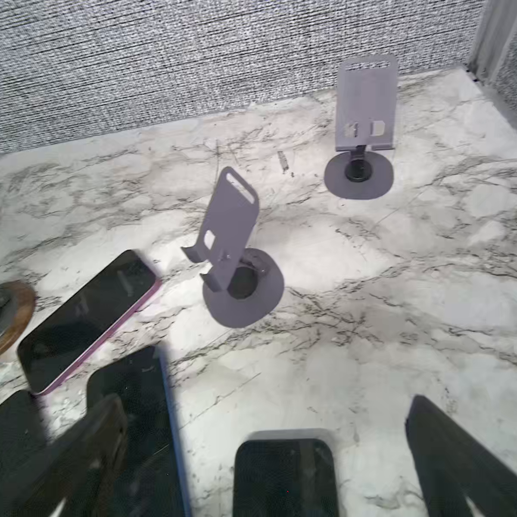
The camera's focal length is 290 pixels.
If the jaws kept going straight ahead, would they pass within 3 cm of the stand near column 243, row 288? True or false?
False
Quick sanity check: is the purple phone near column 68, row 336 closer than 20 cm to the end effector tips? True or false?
False
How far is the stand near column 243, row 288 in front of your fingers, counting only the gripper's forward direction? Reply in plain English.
Looking down the gripper's axis, the fingertips are behind the stand near column 243, row 288 by 18.7 cm.
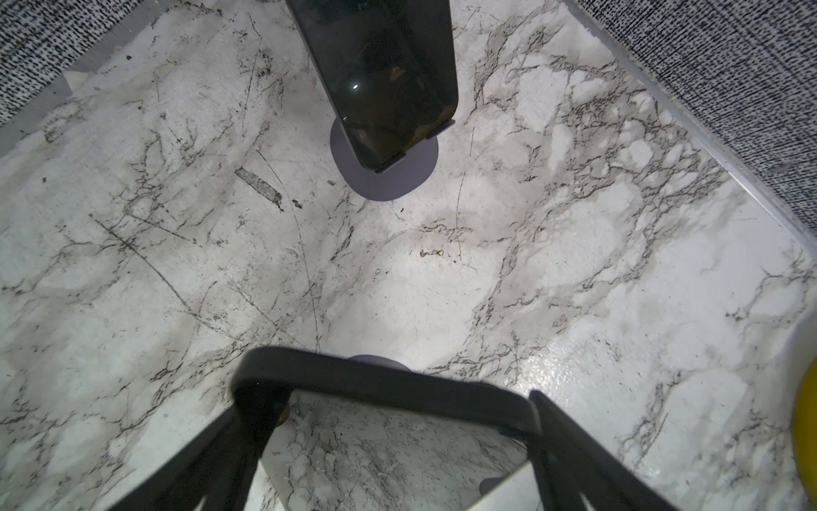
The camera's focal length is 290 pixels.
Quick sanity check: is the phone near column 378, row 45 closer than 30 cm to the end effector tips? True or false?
True
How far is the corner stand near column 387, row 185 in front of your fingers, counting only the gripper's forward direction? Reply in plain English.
Looking down the gripper's axis, the fingertips are behind the corner stand near column 387, row 185 by 16.7 cm.
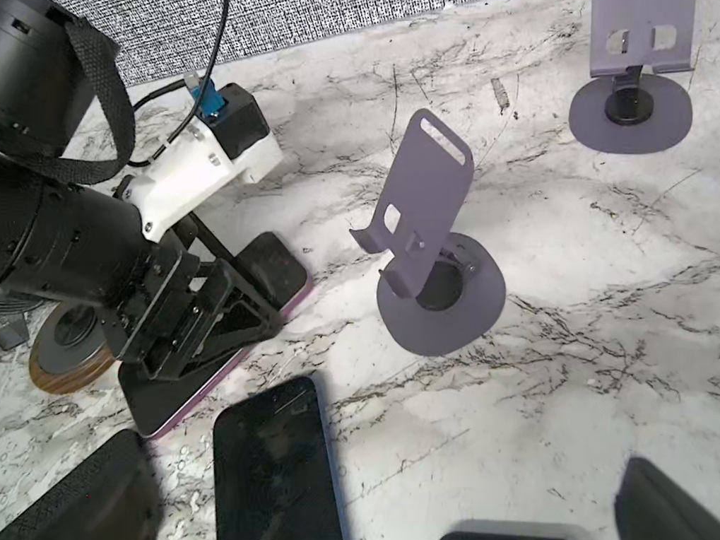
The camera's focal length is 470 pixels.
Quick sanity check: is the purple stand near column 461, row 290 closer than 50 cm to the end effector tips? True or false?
True
